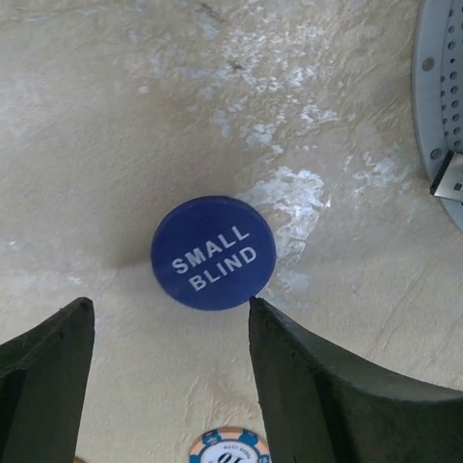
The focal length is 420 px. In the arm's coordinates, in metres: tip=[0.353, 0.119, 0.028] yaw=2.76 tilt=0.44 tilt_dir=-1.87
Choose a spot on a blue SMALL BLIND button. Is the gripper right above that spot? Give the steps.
Blue SMALL BLIND button: pixel (212, 243)
Spot straight below the gripper: (173, 291)
Error right in the image ≈ 0.015 m
Error up in the image ≈ 0.020 m
Image right, in the arm's axes = (cos(yaw), sin(yaw)) = (cos(2.76), sin(2.76)) = (-0.928, 0.372)
Image up, in the arm's axes = (-sin(yaw), cos(yaw)) = (-0.372, -0.928)
Move = error right × image right + error up × image up = 0.015 × (-0.928, 0.372) + 0.020 × (-0.372, -0.928) = (-0.021, -0.013) m
Goal = tip + move = (0.353, 0.119) + (-0.021, -0.013) = (0.332, 0.106) m
Length of the move = √((-0.021)² + (-0.013)²) = 0.025 m
Lined up (within 0.02 m)? 0.025 ≥ 0.02, so no
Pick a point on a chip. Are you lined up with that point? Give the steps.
Chip: pixel (227, 444)
Spot straight below the gripper: (173, 291)
Error right in the image ≈ 0.026 m
Error up in the image ≈ -0.091 m
Image right, in the arm's axes = (cos(yaw), sin(yaw)) = (cos(2.76), sin(2.76)) = (-0.928, 0.372)
Image up, in the arm's axes = (-sin(yaw), cos(yaw)) = (-0.372, -0.928)
Move = error right × image right + error up × image up = 0.026 × (-0.928, 0.372) + (-0.091) × (-0.372, -0.928) = (0.010, 0.094) m
Goal = tip + move = (0.353, 0.119) + (0.010, 0.094) = (0.363, 0.213) m
Length of the move = √(0.010² + 0.094²) = 0.095 m
Lined up (within 0.02 m)? 0.095 ≥ 0.02, so no
